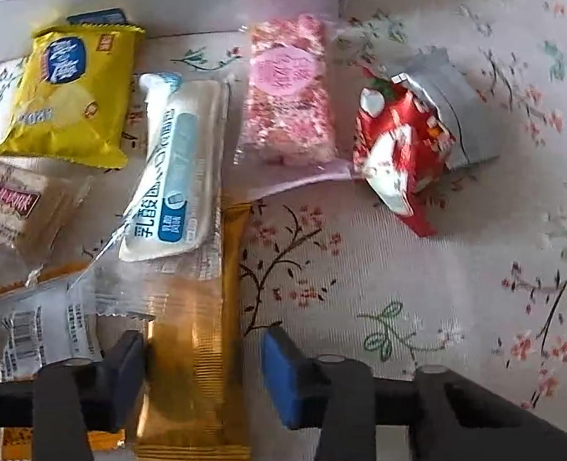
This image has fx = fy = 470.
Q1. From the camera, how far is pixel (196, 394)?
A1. Roughly 139 mm from the viewpoint.

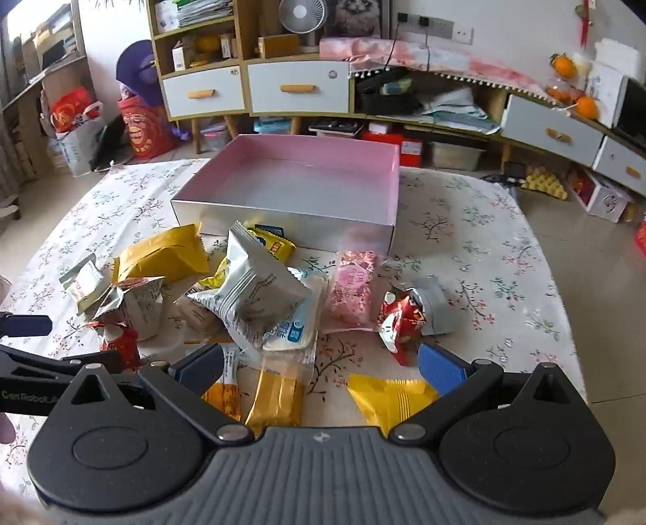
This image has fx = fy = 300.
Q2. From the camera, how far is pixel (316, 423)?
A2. Roughly 195 mm from the viewpoint.

